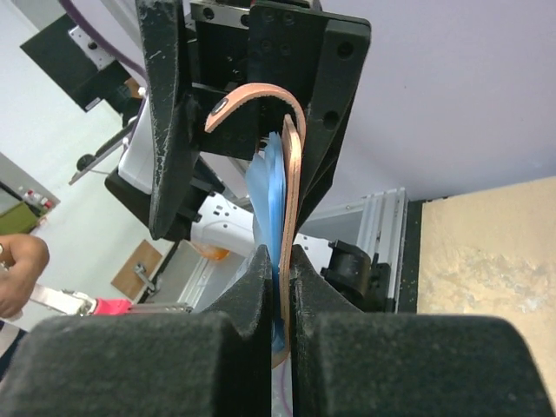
i need the depth for the spot at pixel [24, 82]
In inches, please.
90.2 inches
Under 90 inches from the camera, the spot at pixel [154, 294]? (Y/N)
N
How far does the camera sit from the spot at pixel [367, 152]? In inches, please.
26.9 inches
Given the spot at pixel [453, 72] and the spot at pixel [120, 173], return the one farther from the camera.
the spot at pixel [453, 72]
